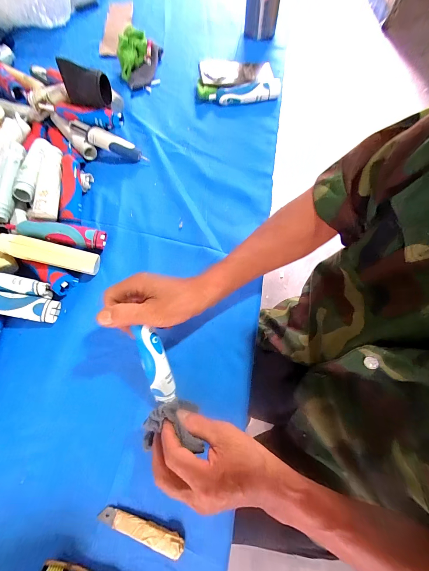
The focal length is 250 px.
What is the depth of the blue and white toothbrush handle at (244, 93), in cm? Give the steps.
Endpoints: (214, 101), (282, 87)
Real span ≈ 14.8 cm
Span in the image = √((282 - 214)² + (101 - 87)²) = 69 px
Depth = focal length × real span / span in the image = 250 × 14.8 / 69 = 53.6 cm
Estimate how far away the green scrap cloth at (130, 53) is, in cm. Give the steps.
Endpoints: (133, 26), (127, 82)
Real span ≈ 12.8 cm
Span in the image = √((133 - 127)² + (82 - 26)²) = 56 px
Depth = focal length × real span / span in the image = 250 × 12.8 / 56 = 57.1 cm
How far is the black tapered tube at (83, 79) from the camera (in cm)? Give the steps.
Endpoints: (56, 57), (109, 107)
Real span ≈ 13.5 cm
Span in the image = √((109 - 56)² + (107 - 57)²) = 73 px
Depth = focal length × real span / span in the image = 250 × 13.5 / 73 = 46.2 cm
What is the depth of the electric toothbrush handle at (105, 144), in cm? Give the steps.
Endpoints: (70, 125), (142, 157)
Real span ≈ 15.2 cm
Span in the image = √((142 - 70)² + (157 - 125)²) = 79 px
Depth = focal length × real span / span in the image = 250 × 15.2 / 79 = 48.1 cm
